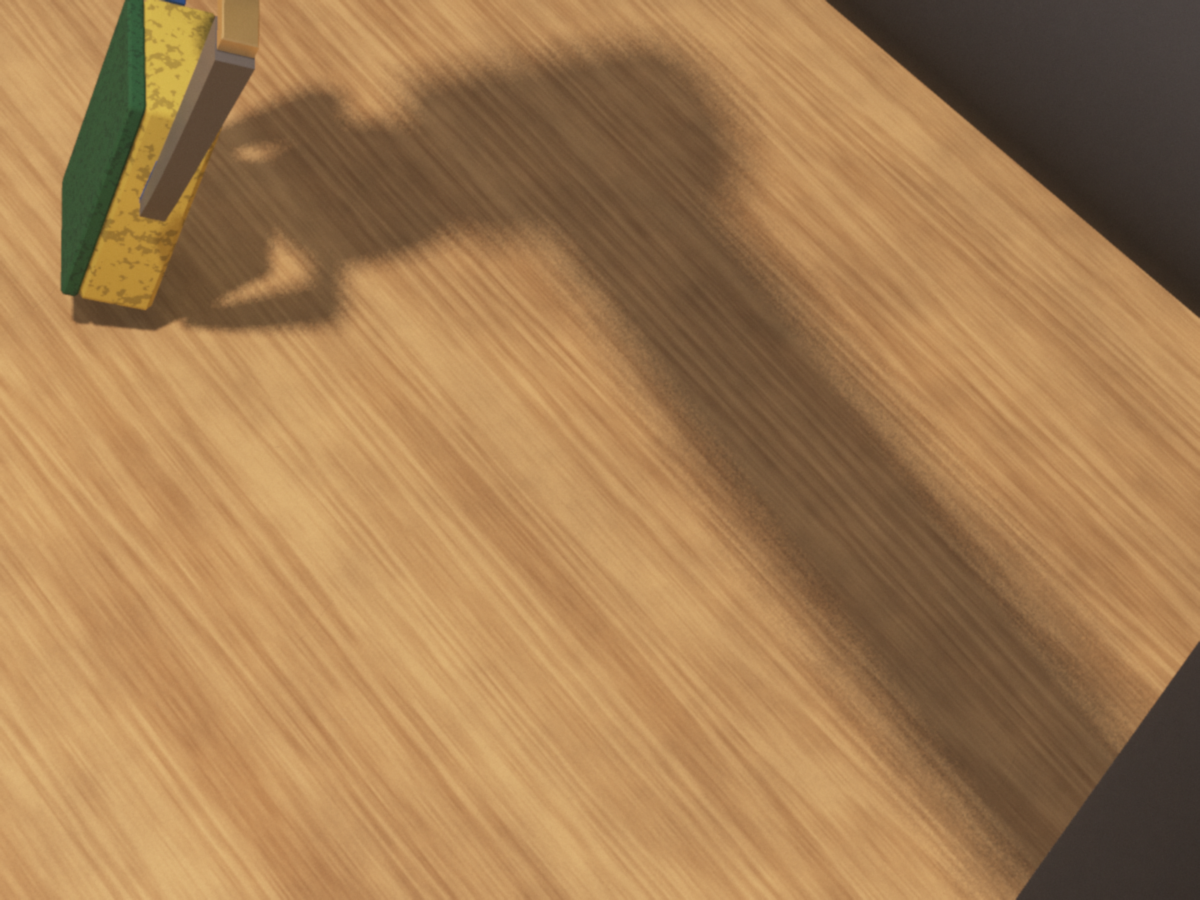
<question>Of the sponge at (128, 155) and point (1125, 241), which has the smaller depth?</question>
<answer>Point (1125, 241)</answer>
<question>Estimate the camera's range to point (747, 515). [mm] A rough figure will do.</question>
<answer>Approx. 943 mm</answer>
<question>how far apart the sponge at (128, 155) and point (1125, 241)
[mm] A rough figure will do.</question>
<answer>Approx. 523 mm</answer>
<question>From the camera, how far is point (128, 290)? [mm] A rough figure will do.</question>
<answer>Approx. 918 mm</answer>
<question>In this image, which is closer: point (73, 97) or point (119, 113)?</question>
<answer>Point (119, 113)</answer>
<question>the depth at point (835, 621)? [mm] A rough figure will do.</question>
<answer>Approx. 919 mm</answer>
